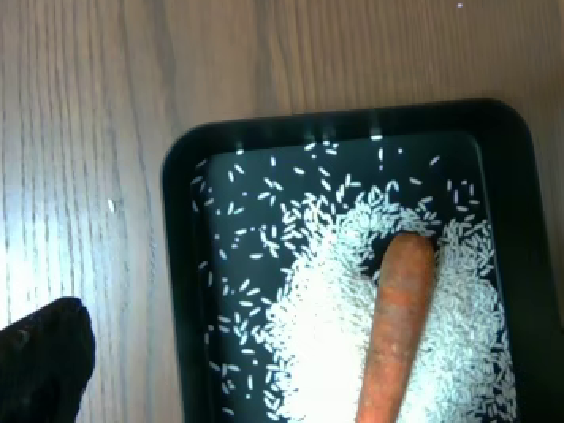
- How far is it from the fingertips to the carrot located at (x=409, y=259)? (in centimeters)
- 17.6 cm in a straight line.
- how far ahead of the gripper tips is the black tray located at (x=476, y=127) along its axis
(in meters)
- I'd say 0.198 m.
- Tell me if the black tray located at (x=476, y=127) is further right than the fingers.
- Yes
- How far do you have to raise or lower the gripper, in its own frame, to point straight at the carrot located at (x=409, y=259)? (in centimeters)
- The up/down move of the end effector in its own frame that lines it up with the carrot located at (x=409, y=259) is 9.8 cm down.
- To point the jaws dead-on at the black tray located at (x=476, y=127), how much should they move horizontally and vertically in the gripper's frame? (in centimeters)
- Move 8.6 cm to the right and 5.0 cm down.
